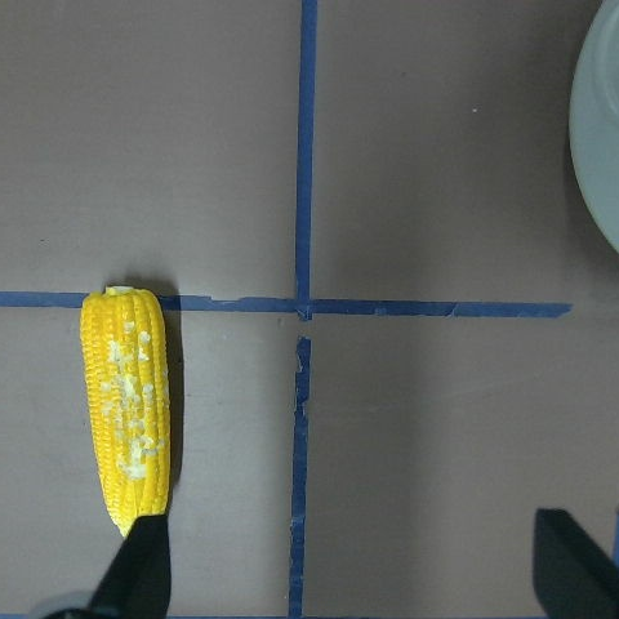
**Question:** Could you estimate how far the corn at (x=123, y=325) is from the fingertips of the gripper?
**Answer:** 24.2 centimetres

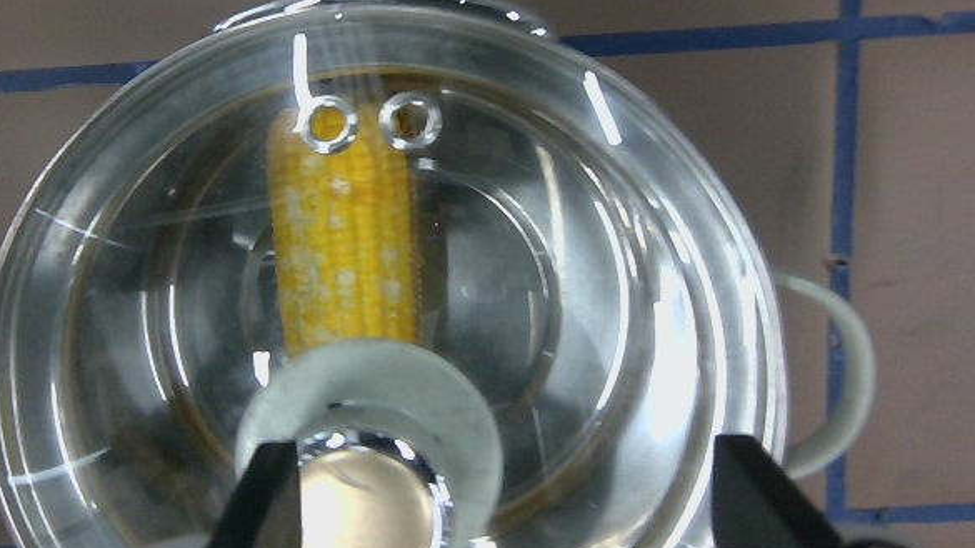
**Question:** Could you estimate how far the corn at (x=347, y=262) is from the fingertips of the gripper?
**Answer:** 11.6 centimetres

